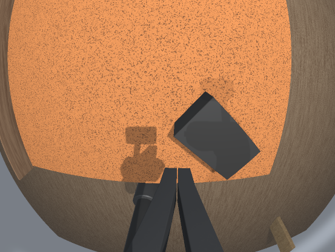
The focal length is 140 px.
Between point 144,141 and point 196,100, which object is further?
point 144,141

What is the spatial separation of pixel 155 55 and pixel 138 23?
92 mm

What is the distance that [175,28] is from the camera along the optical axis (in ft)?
0.91

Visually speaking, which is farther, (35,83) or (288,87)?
(35,83)

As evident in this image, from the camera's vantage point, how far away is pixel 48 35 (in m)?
0.28

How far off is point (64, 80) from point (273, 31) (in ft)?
1.93

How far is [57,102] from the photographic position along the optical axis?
0.36m

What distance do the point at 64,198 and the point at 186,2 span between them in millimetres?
2969

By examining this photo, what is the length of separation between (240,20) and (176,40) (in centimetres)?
16.8

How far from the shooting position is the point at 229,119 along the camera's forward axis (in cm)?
26.2

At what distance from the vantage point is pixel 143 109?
351mm

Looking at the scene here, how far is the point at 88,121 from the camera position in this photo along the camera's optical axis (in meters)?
0.37

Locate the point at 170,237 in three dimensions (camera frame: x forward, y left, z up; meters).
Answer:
(2.055, -0.020, -1.973)

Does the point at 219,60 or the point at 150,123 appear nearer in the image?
the point at 219,60

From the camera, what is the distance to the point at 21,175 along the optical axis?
0.40 m

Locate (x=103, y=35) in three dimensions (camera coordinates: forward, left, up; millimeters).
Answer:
(288, 163, 220)

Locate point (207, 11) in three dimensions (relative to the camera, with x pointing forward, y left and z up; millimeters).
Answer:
(253, -86, 266)

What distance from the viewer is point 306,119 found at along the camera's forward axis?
3.744ft

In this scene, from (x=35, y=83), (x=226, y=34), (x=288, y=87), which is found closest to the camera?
(x=226, y=34)

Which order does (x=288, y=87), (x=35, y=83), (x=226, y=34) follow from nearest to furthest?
(x=226, y=34) < (x=288, y=87) < (x=35, y=83)

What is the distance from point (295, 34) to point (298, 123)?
3.260ft

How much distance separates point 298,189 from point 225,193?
147.8 cm

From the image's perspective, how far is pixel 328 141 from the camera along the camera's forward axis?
1208 millimetres
